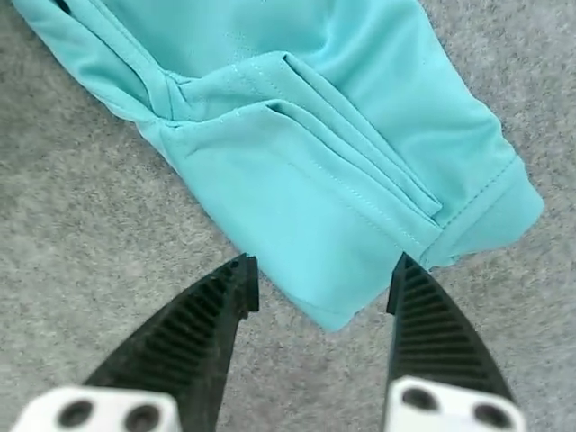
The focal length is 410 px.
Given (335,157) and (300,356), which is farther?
(300,356)

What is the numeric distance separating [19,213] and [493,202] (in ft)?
0.72

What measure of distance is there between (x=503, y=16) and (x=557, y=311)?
170 mm

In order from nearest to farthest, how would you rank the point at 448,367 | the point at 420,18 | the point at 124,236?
the point at 448,367, the point at 420,18, the point at 124,236

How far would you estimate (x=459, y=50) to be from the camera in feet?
0.61

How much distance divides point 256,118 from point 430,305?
0.11 m

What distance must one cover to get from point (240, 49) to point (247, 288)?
108mm

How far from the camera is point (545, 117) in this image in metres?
0.20

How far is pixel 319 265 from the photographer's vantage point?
208 millimetres

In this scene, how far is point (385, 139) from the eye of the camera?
189 millimetres

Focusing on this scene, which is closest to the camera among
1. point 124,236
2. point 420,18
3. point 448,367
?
point 448,367

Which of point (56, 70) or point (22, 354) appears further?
point (22, 354)

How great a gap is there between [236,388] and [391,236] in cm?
13.1

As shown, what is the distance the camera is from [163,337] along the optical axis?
94mm

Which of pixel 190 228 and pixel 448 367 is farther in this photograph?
pixel 190 228

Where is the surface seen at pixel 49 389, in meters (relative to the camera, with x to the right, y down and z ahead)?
(-0.133, 0.101, 0.233)

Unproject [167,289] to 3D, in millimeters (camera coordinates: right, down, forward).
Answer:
(-61, 41, 217)

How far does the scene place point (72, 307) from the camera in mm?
217

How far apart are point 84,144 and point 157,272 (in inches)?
2.83

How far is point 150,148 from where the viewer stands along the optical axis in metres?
0.19

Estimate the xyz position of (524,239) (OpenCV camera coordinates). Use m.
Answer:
(0.132, 0.016, 0.225)

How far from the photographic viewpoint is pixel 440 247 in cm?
19.0

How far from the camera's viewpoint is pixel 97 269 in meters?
0.21
